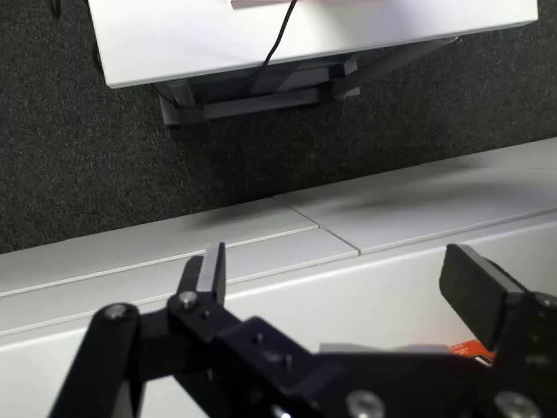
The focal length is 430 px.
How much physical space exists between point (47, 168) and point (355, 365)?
4.648 ft

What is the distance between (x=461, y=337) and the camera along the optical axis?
46.6cm

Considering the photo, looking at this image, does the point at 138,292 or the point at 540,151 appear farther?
the point at 540,151

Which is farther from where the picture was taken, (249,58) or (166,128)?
(166,128)

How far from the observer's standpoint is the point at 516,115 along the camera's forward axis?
5.235 feet

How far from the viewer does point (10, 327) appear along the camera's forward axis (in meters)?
0.460

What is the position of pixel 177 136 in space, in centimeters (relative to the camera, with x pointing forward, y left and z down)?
(134.3, 32.4, -23.1)

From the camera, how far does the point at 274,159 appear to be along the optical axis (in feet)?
4.623

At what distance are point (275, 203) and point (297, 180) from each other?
30.6cm

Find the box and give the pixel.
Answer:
[468,349]

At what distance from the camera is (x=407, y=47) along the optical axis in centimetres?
77.1

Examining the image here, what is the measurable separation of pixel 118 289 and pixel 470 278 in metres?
0.472

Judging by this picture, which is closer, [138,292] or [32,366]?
[32,366]

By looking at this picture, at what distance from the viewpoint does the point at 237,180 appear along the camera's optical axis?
1393mm

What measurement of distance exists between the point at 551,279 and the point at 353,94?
1068 millimetres

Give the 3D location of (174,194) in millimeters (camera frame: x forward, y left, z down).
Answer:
(1361, 336, -46)

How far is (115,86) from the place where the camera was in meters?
0.536

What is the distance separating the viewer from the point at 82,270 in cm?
71.4
